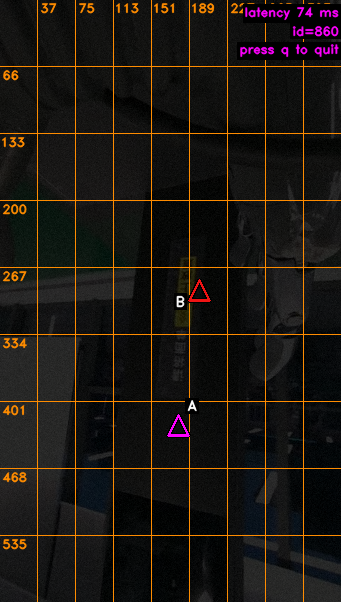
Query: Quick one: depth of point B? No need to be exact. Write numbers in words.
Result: fifteen inches
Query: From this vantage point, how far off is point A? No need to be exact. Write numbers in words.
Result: fourteen inches
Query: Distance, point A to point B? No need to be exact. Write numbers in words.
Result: six inches
